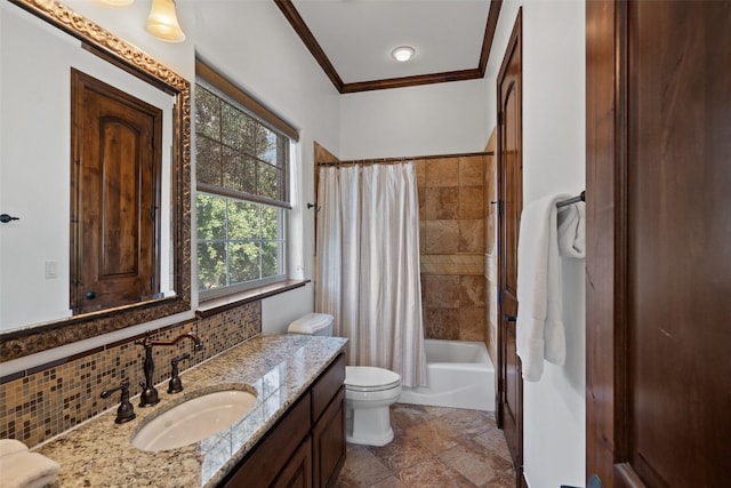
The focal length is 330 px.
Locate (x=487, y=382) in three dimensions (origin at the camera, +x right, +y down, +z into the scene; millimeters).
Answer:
(926, 1052, 2527)

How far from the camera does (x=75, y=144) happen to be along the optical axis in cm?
97

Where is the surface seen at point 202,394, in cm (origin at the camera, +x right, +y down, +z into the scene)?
(-59, 55, 121)

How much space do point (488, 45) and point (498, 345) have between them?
227 cm

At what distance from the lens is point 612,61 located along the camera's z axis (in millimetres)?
493

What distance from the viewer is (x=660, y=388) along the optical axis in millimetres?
406

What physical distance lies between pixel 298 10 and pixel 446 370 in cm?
282

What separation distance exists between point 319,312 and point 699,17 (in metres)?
2.60

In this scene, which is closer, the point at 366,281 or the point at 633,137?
the point at 633,137

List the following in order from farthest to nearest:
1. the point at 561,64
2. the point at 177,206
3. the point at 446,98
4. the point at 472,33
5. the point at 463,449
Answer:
the point at 446,98
the point at 472,33
the point at 463,449
the point at 177,206
the point at 561,64

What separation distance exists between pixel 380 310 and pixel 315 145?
146cm

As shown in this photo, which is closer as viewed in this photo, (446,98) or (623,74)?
(623,74)

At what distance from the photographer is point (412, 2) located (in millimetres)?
2180

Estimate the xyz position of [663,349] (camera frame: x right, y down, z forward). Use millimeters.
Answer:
(360, 127, 402)

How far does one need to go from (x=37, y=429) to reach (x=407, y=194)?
7.66 feet

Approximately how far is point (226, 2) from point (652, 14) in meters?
1.87

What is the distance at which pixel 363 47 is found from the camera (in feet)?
8.73

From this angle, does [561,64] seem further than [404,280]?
No

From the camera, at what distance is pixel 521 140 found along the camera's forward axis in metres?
1.69

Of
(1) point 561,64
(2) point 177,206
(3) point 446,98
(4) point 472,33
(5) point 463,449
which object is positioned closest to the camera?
(1) point 561,64

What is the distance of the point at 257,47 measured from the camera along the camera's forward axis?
1.94 meters

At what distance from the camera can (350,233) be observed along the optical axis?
275 centimetres

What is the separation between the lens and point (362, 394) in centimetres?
206
